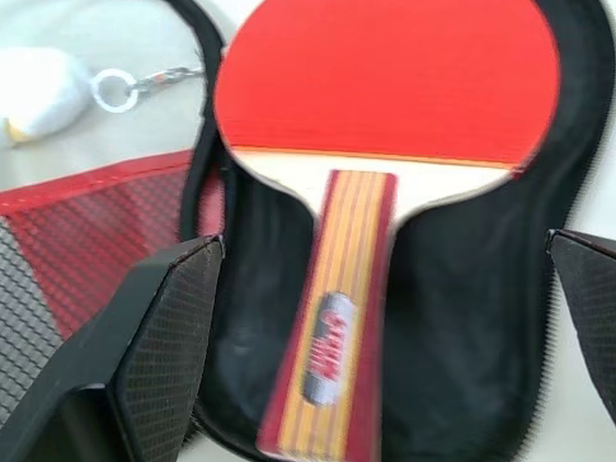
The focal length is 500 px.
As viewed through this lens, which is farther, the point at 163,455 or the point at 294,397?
the point at 294,397

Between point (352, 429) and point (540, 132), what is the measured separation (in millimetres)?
114

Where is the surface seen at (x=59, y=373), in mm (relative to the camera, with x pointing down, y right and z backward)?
(17, -30, -63)

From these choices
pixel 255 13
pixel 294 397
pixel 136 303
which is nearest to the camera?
pixel 136 303

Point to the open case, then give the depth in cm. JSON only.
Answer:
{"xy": [489, 306], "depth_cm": 17.5}

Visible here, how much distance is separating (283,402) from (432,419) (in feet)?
0.185

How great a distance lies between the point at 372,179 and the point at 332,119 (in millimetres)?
31

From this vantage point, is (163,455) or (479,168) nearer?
(163,455)

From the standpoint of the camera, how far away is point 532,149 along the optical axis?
165 mm

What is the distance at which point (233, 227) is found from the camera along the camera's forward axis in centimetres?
20.4

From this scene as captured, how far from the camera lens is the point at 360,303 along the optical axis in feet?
0.495

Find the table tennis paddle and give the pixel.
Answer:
(389,67)

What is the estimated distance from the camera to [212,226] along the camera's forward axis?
0.209m

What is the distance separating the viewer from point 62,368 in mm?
63

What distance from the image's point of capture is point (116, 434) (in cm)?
6.4

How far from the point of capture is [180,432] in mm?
81

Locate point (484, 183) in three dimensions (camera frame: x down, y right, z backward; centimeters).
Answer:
(-1.6, 5.9, -16.4)

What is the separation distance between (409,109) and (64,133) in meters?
0.190

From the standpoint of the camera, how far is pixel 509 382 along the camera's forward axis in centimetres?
16.7
